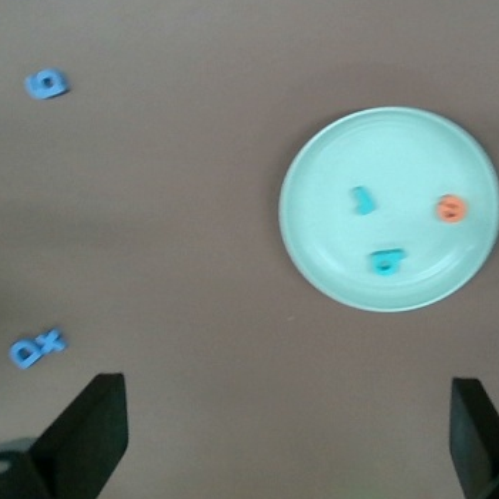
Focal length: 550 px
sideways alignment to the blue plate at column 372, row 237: 6 cm to the right
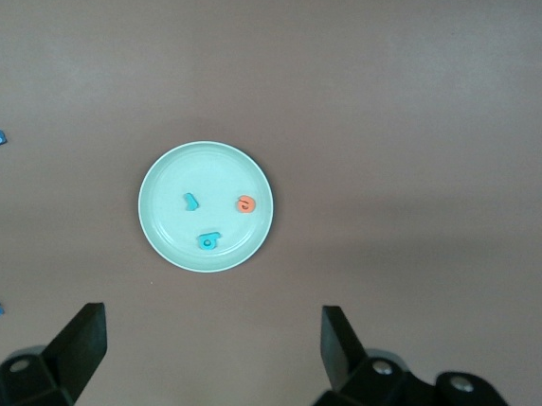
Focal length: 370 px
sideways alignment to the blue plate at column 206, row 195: 4 cm to the left
